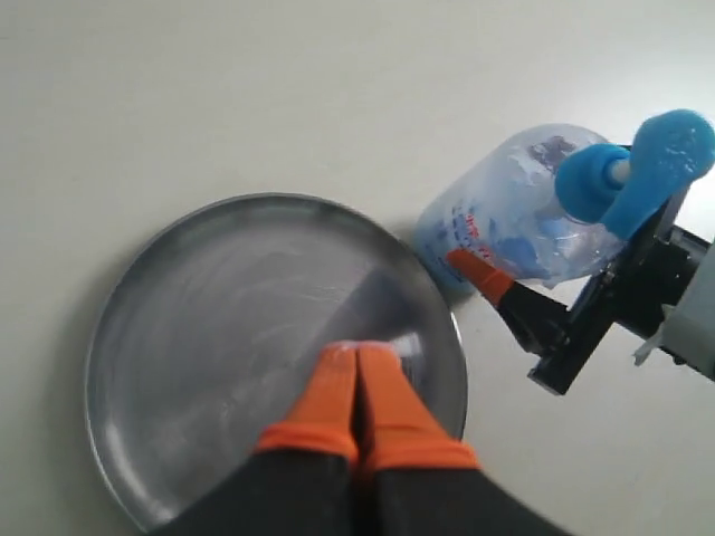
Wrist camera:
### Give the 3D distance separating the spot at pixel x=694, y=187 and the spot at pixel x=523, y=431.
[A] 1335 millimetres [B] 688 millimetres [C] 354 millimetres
C

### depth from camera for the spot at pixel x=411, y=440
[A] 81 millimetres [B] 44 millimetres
A

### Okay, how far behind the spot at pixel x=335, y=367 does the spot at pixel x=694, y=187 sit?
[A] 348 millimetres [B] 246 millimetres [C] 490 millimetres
C

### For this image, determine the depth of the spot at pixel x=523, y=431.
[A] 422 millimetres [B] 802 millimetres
A

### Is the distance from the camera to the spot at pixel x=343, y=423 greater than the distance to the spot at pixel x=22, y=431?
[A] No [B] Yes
A

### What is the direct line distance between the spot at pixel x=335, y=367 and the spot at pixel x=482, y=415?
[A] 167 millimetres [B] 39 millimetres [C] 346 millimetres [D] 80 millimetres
C

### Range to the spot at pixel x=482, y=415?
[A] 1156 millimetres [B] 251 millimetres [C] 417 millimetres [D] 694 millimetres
C

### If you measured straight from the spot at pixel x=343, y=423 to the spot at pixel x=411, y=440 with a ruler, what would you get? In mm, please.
11 millimetres

